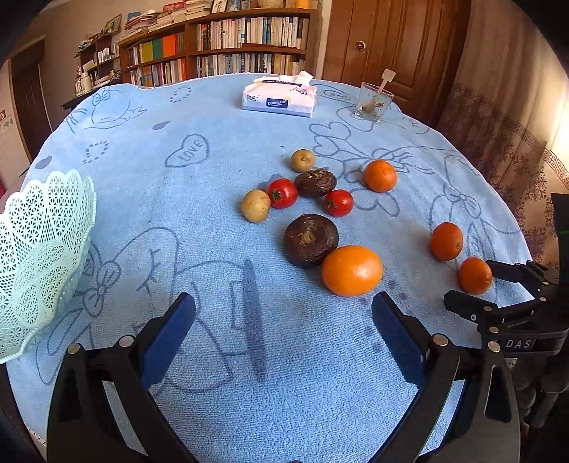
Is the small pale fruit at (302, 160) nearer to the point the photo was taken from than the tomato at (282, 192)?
No.
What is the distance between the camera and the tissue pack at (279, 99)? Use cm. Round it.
32cm.
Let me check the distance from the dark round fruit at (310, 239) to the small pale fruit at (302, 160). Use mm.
108mm.
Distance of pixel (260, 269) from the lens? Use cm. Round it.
16cm.
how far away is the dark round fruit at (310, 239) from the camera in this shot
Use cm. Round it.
16cm.
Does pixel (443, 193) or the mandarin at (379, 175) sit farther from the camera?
Pixel (443, 193).
